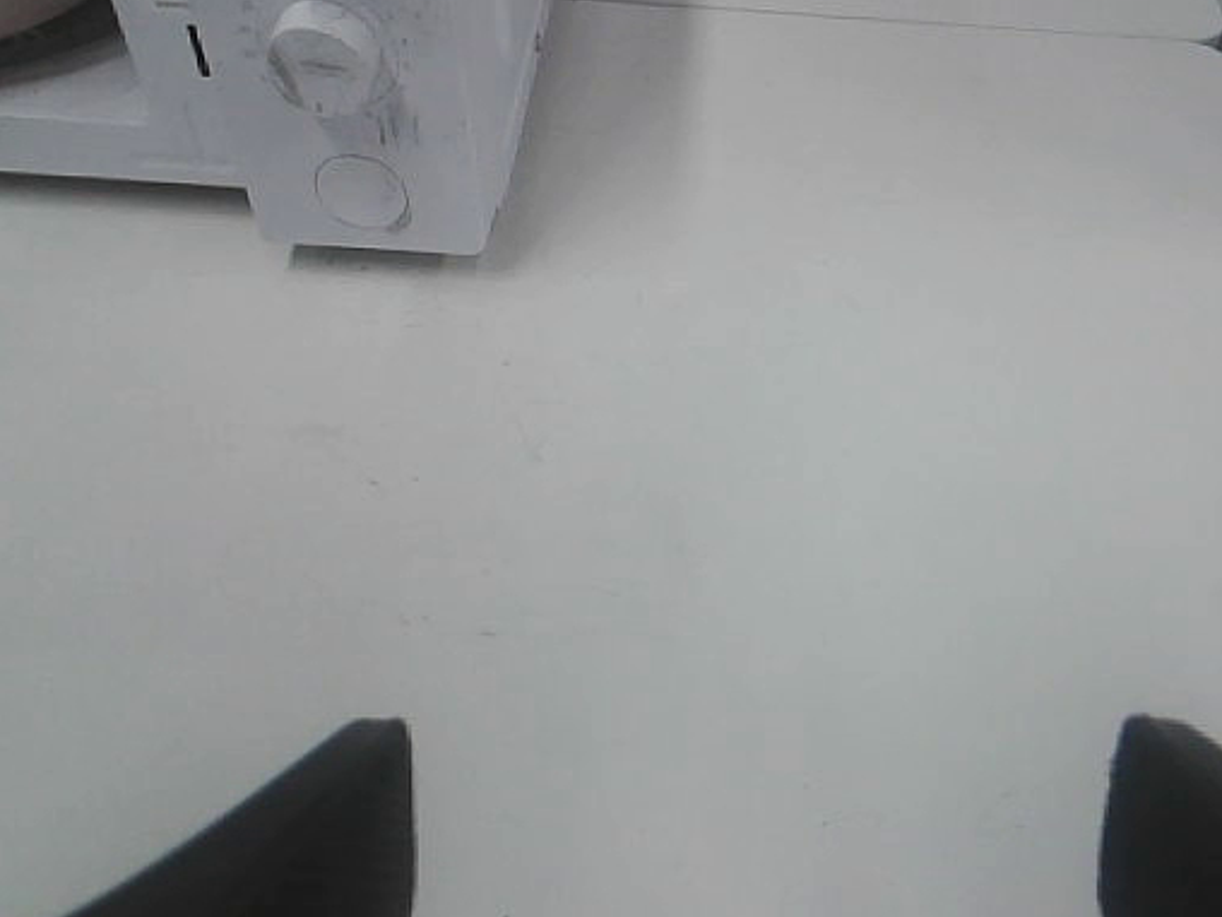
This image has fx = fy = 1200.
width of the round button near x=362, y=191 less than 76mm? (Y/N)
Answer: Y
Which direction must the round button be moved, horizontally, to be centred in the photograph?
Answer: right
